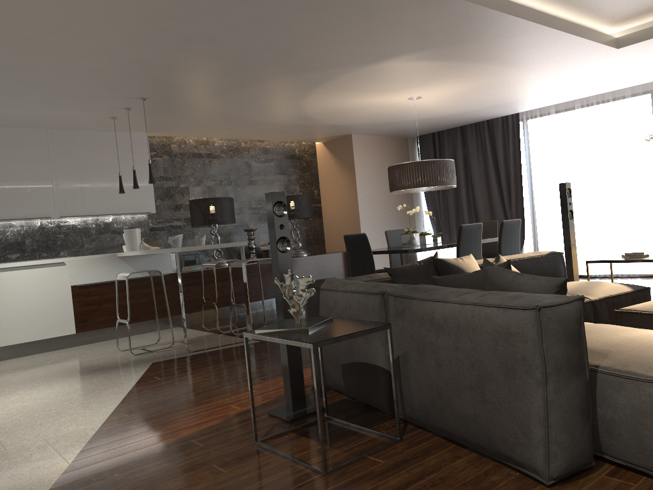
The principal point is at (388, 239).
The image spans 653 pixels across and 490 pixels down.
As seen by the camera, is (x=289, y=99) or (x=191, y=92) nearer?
(x=191, y=92)

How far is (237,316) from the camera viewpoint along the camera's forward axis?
758 cm

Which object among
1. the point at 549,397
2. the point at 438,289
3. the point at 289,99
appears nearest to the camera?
the point at 549,397

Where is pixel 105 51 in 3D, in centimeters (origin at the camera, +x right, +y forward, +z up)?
(-209, 415, 139)

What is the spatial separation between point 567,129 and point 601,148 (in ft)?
1.94

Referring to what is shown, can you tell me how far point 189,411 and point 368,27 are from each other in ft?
9.60

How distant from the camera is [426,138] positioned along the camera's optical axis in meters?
9.79

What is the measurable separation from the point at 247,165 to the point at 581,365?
23.7 feet

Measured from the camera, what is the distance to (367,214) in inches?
349

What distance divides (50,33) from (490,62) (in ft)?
12.0

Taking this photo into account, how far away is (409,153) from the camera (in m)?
9.70

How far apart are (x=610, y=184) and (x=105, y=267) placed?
21.8 ft

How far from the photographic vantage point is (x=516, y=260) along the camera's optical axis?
459 centimetres

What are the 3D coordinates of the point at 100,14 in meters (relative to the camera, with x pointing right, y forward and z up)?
(-1.80, 3.51, 1.41)

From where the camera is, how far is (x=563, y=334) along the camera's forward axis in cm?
206

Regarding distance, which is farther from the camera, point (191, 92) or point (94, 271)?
point (94, 271)

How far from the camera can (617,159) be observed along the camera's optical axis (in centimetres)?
779

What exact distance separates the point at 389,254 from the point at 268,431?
4611 mm

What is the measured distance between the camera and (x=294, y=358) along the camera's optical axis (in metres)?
3.20

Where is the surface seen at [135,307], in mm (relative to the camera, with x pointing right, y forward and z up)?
(-3011, 6683, -815)

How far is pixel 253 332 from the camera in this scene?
8.94ft

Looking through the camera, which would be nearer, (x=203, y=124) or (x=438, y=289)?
(x=438, y=289)

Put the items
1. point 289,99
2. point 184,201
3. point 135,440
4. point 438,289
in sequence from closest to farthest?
point 438,289
point 135,440
point 289,99
point 184,201
